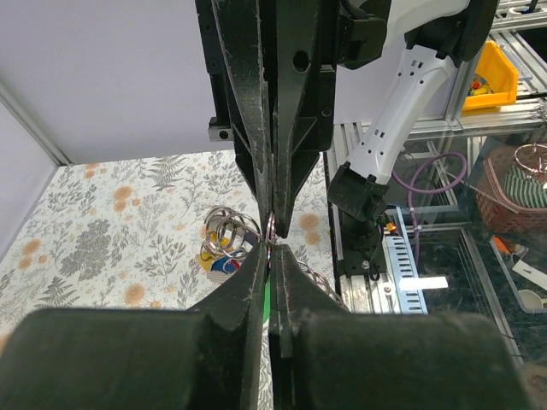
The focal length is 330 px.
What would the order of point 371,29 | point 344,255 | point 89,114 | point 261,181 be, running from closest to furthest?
point 261,181 → point 371,29 → point 344,255 → point 89,114

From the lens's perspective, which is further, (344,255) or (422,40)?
(344,255)

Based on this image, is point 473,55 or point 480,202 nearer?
point 473,55

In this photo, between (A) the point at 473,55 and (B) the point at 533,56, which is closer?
(A) the point at 473,55

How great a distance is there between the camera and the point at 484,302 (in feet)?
1.677

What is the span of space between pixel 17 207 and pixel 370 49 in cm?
87.5

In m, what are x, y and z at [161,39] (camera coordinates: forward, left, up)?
(0.675, 0.235, 0.348)

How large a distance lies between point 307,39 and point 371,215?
400 millimetres

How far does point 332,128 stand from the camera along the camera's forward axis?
0.661ft

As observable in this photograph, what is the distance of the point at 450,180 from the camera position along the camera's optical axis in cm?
67.6

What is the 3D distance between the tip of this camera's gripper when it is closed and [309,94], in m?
0.090

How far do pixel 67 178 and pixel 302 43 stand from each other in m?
0.895

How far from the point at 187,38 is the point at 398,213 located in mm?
550

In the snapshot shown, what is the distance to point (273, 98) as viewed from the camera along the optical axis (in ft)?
0.505

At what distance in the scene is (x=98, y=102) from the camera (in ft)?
2.597

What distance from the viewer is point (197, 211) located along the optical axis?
718 millimetres

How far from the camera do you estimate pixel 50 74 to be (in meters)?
0.736

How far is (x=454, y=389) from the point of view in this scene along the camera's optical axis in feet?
0.096

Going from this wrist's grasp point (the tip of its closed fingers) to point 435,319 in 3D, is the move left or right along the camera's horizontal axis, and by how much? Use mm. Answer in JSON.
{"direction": "right", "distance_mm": 20}

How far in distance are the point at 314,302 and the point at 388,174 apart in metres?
0.456

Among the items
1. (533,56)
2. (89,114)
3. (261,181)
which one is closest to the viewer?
(261,181)

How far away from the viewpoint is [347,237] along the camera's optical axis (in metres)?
0.605

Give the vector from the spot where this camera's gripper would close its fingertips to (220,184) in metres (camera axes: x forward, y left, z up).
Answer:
(0.610, 0.121, 0.077)

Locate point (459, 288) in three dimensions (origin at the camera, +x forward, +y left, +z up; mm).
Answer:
(531, -296, -127)

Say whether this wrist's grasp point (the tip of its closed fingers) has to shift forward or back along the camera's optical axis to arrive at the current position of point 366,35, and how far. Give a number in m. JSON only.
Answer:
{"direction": "forward", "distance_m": 0.115}

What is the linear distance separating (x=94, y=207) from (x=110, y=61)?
32.8cm

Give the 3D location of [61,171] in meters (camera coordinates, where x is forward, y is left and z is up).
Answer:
(0.876, 0.569, 0.102)
